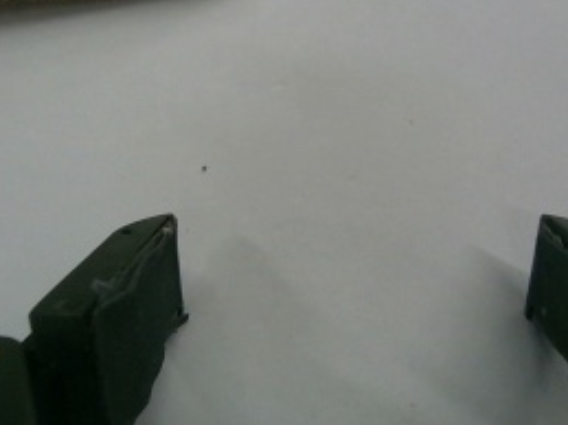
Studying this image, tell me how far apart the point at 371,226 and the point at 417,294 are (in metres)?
0.020

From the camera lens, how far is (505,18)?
0.146m

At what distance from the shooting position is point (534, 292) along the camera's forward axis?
0.094 metres

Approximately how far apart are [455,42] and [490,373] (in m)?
0.097

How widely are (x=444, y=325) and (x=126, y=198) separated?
0.271ft

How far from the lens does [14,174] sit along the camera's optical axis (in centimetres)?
12.9

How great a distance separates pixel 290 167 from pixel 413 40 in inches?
2.32

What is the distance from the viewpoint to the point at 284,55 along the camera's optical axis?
14.3 cm

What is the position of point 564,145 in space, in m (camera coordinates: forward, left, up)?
(0.123, -0.075, 0.018)

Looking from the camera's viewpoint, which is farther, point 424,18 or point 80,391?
point 424,18

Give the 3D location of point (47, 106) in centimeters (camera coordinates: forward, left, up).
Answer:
(13.9, 6.7, 3.0)

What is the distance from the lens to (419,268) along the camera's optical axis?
4.27 inches

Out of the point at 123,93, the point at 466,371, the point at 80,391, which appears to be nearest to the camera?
the point at 80,391

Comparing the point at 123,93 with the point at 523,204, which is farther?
the point at 123,93

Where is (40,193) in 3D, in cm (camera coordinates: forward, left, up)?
(12.5, 6.2, 0.5)

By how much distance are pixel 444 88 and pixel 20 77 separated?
0.405 ft

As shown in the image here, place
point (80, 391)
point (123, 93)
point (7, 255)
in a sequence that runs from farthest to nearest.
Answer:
point (123, 93)
point (7, 255)
point (80, 391)

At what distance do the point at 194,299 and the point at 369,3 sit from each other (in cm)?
10.9

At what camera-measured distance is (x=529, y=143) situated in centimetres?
12.3

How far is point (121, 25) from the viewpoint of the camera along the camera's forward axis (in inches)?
6.05

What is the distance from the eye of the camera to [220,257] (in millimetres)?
114

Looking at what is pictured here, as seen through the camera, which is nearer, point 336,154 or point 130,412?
point 130,412

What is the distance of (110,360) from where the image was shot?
0.066 m
